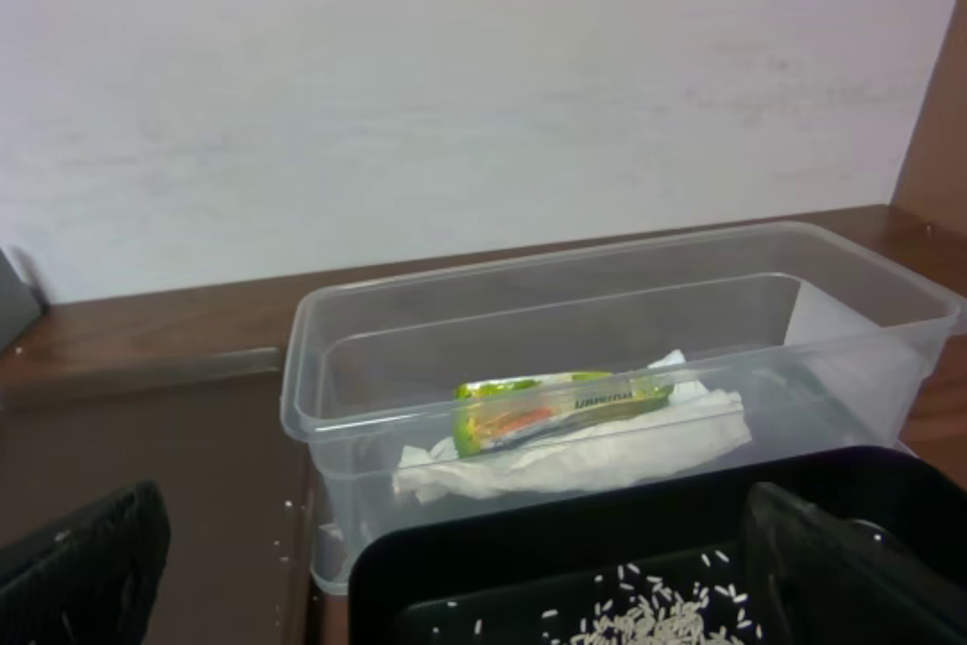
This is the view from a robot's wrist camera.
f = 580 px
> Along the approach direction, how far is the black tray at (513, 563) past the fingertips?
127 mm.
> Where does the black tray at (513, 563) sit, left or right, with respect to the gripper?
Right.
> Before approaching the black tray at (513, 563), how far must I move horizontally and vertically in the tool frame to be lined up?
Right 30 mm, then down 144 mm.
